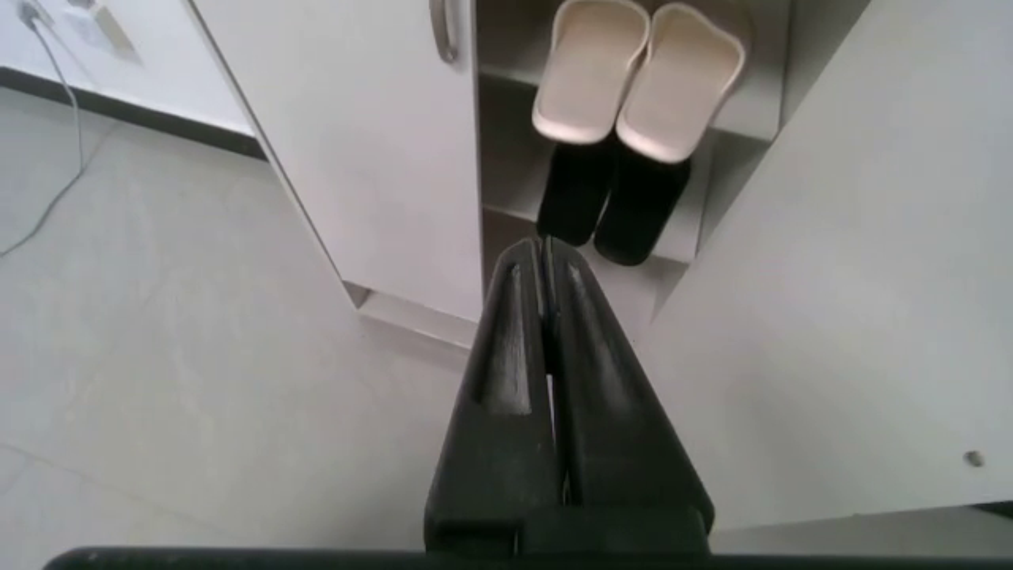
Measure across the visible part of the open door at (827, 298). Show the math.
Real size ≈ 33.2 cm
Opposite edges: (827, 67), (827, 516)
Apparent size = 516 − 67 = 449 px
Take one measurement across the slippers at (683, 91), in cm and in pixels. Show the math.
Real size ≈ 8.2 cm
Opposite edges: (641, 66), (716, 111)
Apparent size = √((716 − 641)² + (111 − 66)²) = 87 px
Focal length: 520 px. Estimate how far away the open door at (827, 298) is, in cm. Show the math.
Distance from the camera = focal length × real size / apparent size = 520 × 33.2 / 449 = 38.4 cm
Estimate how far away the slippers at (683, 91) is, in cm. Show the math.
Distance from the camera = focal length × real size / apparent size = 520 × 8.2 / 87 = 49.0 cm
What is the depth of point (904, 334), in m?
0.31
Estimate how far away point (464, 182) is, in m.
0.58
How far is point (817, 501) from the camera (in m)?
0.40
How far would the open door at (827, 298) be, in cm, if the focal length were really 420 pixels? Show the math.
Distance from the camera = focal length × real size / apparent size = 420 × 33.2 / 449 = 31.1 cm
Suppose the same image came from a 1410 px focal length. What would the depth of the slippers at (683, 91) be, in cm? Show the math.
Distance from the camera = focal length × real size / apparent size = 1410 × 8.2 / 87 = 132.9 cm
